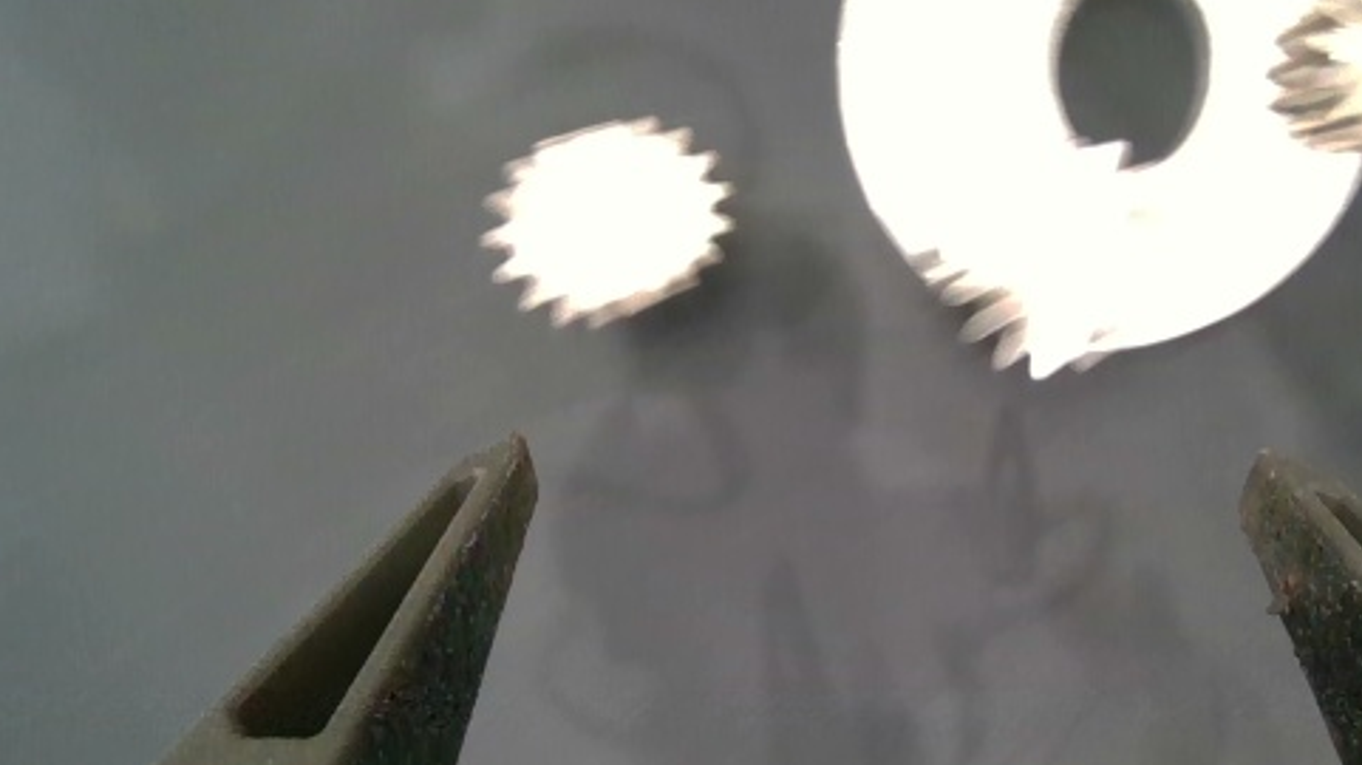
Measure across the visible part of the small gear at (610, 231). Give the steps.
Actual span ~ 4.1 cm
Endpoints: (575, 132), (639, 311)
Span in the image = sqrt((639 - 575)**2 + (311 - 132)**2) = 190 px
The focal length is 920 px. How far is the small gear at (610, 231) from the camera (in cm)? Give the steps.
Distance = focal length * actual span / span in the image = 920 * 4.1 / 190 = 19.9 cm
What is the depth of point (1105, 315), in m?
0.246
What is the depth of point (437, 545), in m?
0.101
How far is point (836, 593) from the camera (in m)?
0.260
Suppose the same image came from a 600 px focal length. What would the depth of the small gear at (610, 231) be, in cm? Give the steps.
Distance = focal length * actual span / span in the image = 600 * 4.1 / 190 = 12.9 cm
